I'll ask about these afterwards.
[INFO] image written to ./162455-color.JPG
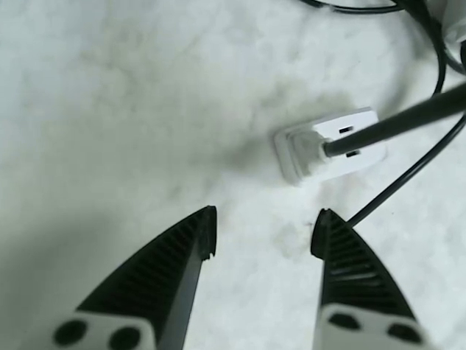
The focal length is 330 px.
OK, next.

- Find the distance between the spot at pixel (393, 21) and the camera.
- 187 millimeters.
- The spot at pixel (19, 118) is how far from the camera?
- 171 millimeters.
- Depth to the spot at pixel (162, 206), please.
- 173 millimeters.
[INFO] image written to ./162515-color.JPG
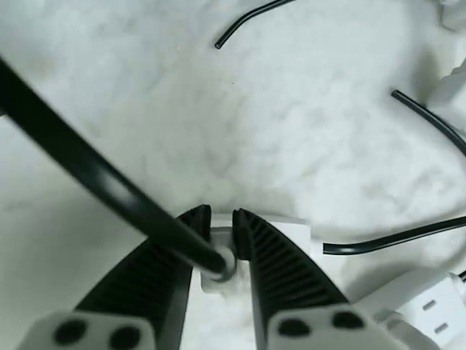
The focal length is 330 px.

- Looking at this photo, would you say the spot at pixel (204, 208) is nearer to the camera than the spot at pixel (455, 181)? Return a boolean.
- True
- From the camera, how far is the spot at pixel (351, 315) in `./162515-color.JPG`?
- 77 millimeters.
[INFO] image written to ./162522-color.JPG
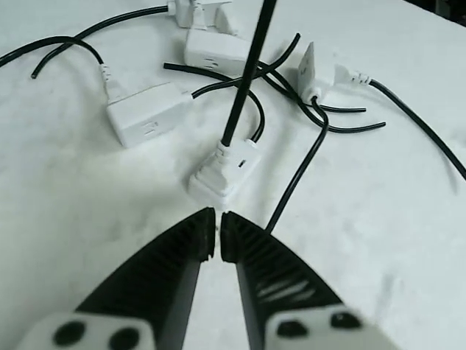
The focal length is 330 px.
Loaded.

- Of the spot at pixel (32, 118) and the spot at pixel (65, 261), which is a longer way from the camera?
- The spot at pixel (32, 118).
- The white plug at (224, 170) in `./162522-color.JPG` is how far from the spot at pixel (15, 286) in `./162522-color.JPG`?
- 132 millimeters.
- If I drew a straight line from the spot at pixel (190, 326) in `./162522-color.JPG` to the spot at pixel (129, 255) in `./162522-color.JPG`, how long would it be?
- 55 millimeters.
